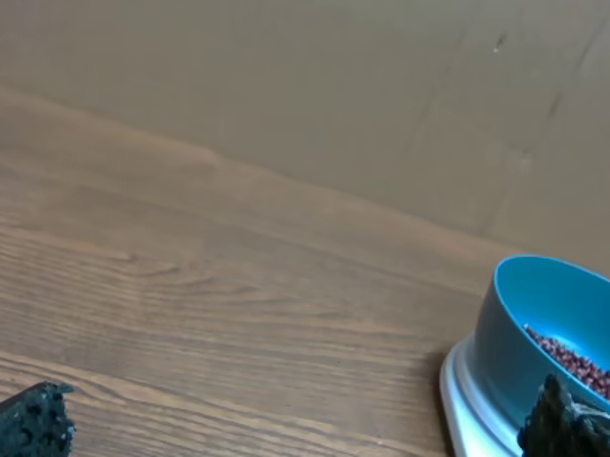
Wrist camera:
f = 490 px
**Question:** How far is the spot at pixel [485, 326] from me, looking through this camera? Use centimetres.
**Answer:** roughly 31.4 cm

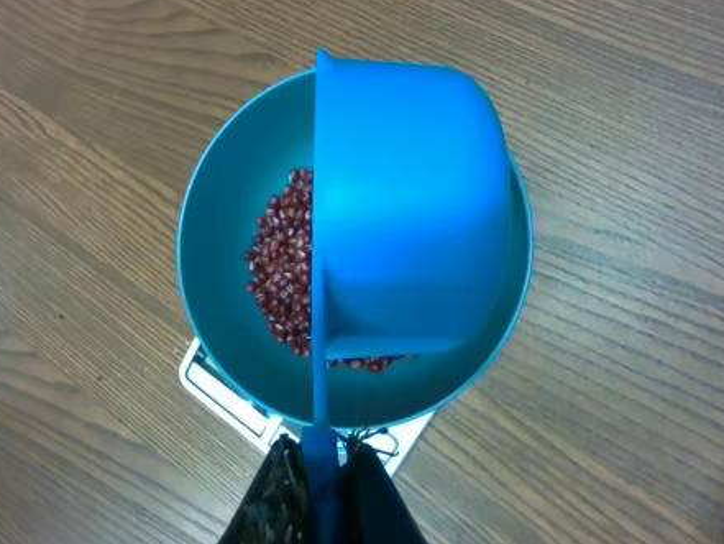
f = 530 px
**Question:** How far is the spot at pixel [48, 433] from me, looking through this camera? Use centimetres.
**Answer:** roughly 39.2 cm

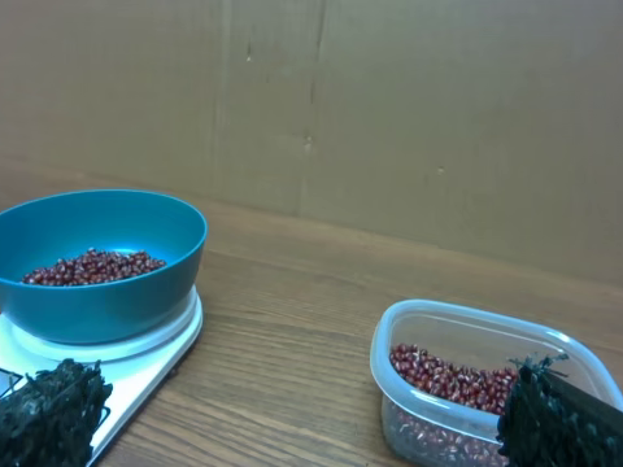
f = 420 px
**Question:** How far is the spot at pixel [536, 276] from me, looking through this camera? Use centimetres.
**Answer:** roughly 56.6 cm

